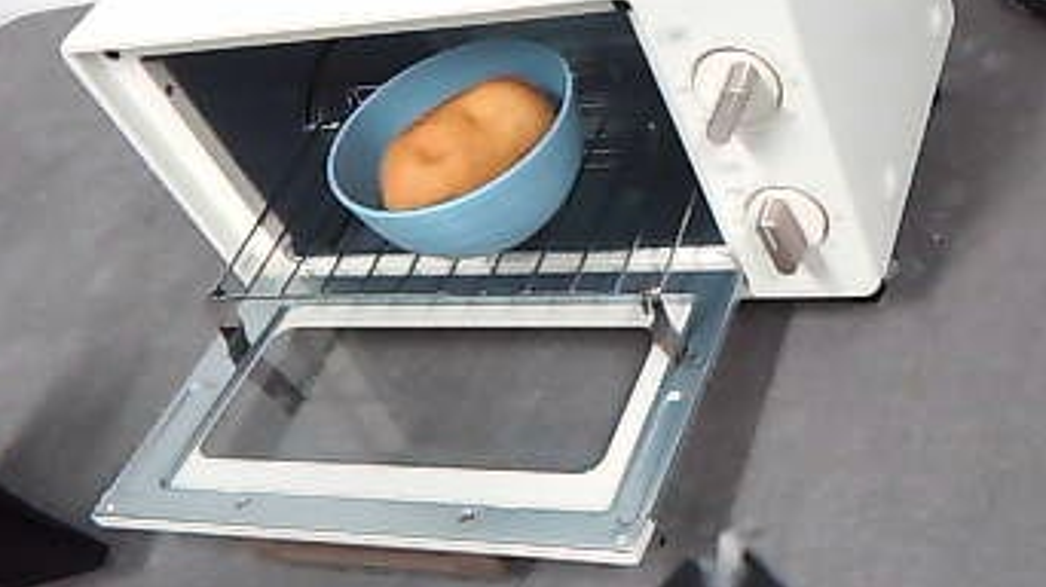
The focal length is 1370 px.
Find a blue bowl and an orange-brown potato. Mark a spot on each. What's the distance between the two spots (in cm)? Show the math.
Blue bowl: at (512, 206), depth ≈ 62.9 cm
Orange-brown potato: at (466, 142), depth ≈ 63.4 cm
Gap in the image plane ≈ 3.7 cm
Depth gap = 63.4 - 62.9 = 0.5 cm
Distance = √(gap in the image plane² + depth gap²) = √(3.7² + 0.5²) = 3.7 cm
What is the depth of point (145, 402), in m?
0.777
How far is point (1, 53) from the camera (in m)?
1.145
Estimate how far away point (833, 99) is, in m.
0.564
